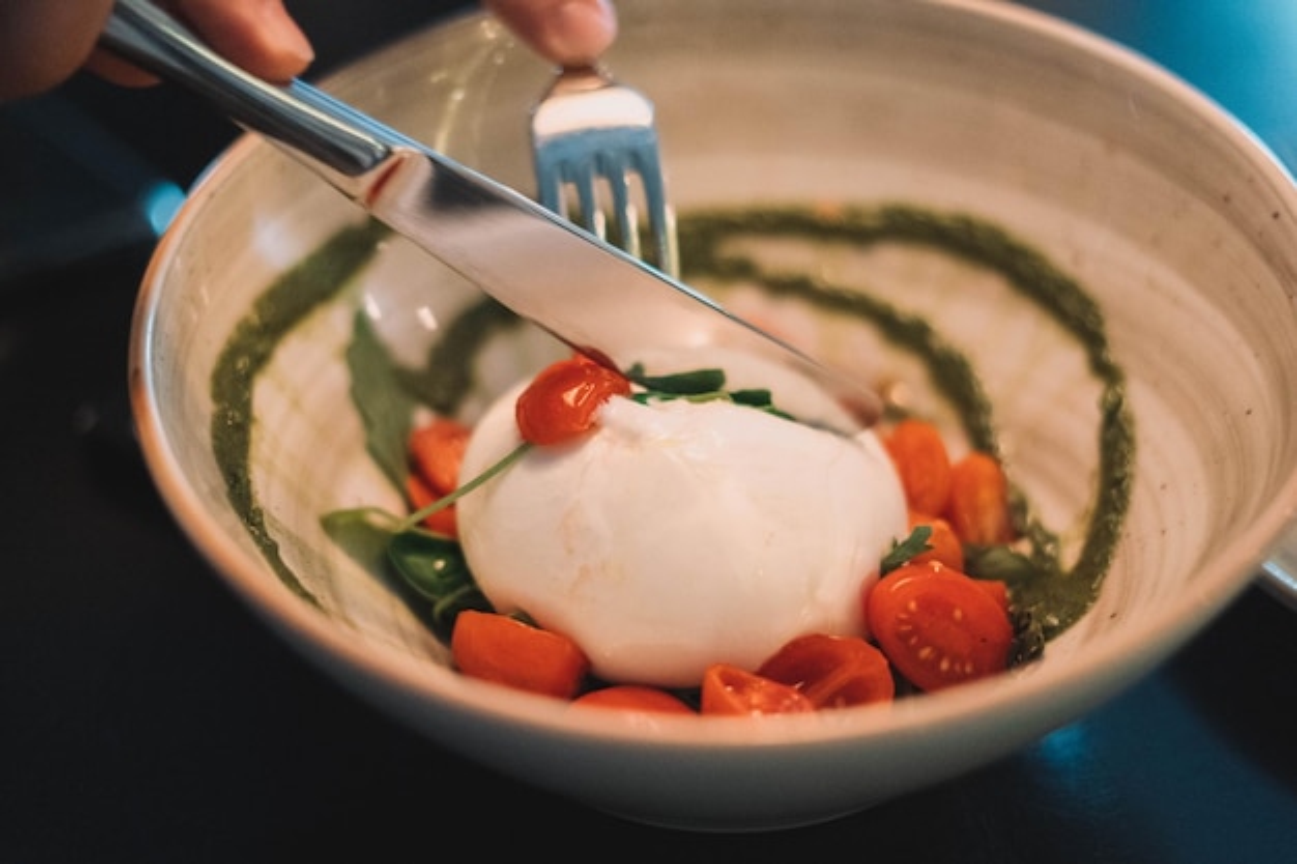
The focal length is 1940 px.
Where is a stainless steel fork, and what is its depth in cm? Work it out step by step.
Position in the image: (603, 164)
Edge pixels: (558, 73), (670, 274)
Apparent size = √((670 - 558)² + (274 - 73)²) = 230 px
True size ≈ 4.8 cm
Distance = focal length · true size / apparent size = 1940 · 4.8 / 230 = 40.5 cm
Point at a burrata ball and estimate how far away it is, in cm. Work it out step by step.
Position in the image: (682, 531)
Edge pixels: (463, 531), (906, 527)
Apparent size = √((906 - 463)² + (531 - 527)²) = 443 px
True size ≈ 8.3 cm
Distance = focal length · true size / apparent size = 1940 · 8.3 / 443 = 36.3 cm
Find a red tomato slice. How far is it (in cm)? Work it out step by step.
Position in the image: (939, 626)
Edge pixels: (869, 593), (1007, 657)
Apparent size = √((1007 - 869)² + (657 - 593)²) = 152 px
True size ≈ 2.9 cm
Distance = focal length · true size / apparent size = 1940 · 2.9 / 152 = 37.0 cm
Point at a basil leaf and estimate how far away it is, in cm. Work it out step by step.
Position in the image: (436, 577)
Edge pixels: (402, 531), (463, 610)
Apparent size = √((463 - 402)² + (610 - 531)²) = 100 px
True size ≈ 2.0 cm
Distance = focal length · true size / apparent size = 1940 · 2.0 / 100 = 38.8 cm
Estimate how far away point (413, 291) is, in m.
0.430
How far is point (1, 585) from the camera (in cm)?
41.4
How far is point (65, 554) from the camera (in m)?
0.421
